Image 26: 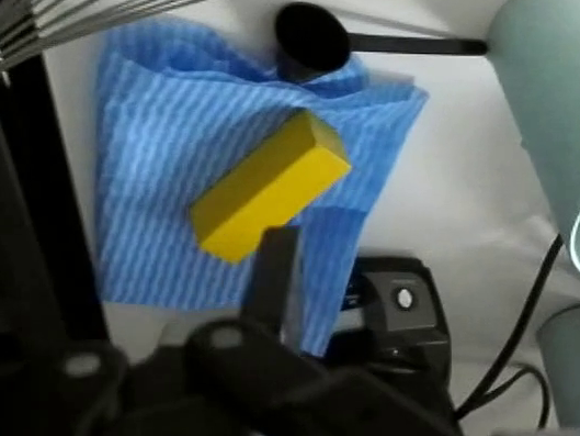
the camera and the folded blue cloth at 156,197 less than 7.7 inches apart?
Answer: No.
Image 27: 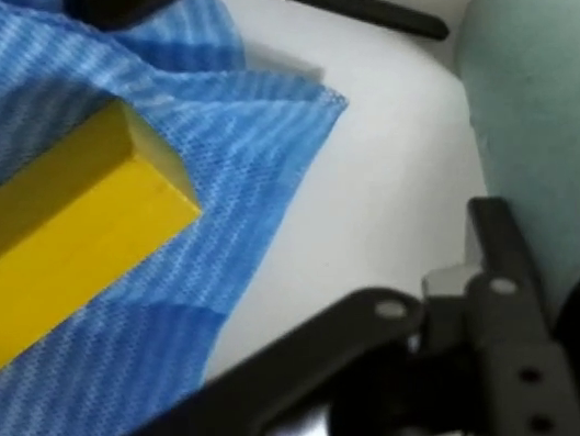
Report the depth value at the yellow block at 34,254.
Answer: 7.9 inches.
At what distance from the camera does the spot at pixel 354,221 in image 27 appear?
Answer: 10.8 inches.
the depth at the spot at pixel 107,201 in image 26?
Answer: 15.5 inches.
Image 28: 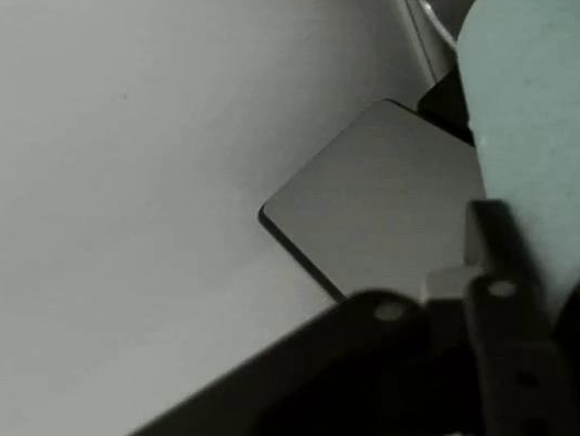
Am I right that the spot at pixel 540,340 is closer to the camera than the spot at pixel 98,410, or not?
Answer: Yes.
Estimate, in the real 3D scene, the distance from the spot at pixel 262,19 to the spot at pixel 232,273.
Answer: 9.7 inches.
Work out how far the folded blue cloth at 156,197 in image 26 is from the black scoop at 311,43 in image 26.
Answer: 4.4 inches.
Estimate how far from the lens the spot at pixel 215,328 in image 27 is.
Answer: 10.5 inches.
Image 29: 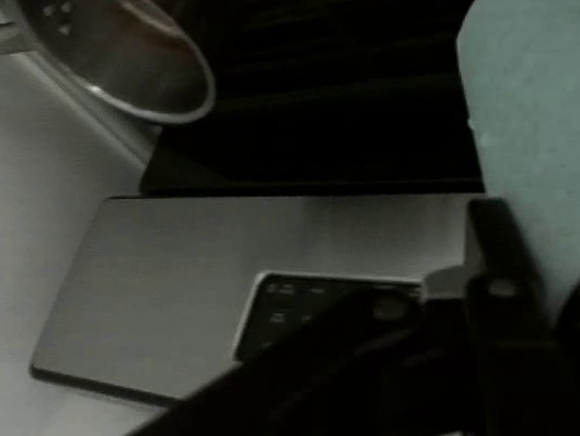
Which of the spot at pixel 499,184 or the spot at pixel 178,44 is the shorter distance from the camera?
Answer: The spot at pixel 499,184.
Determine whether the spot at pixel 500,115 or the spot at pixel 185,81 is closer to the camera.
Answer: The spot at pixel 500,115.
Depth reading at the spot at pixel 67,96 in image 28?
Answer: 26.1 inches.
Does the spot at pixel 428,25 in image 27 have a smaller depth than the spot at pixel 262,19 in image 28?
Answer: Yes.
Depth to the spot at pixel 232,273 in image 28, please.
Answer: 31.2 inches.
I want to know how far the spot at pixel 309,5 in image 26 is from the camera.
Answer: 13.8 inches.
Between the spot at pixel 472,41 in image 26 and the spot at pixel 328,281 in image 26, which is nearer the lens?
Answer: The spot at pixel 472,41 in image 26.
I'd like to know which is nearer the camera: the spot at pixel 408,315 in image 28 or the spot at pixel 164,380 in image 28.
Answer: The spot at pixel 408,315 in image 28.
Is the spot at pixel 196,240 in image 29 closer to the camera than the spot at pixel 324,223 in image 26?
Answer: No.
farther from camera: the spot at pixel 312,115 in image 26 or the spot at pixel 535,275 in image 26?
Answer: The spot at pixel 535,275 in image 26.
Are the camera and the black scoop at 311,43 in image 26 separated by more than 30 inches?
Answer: No.
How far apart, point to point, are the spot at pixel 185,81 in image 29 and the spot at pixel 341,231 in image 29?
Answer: 6.0 inches.
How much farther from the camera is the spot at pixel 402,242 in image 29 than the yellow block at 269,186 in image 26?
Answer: 5.3 inches.
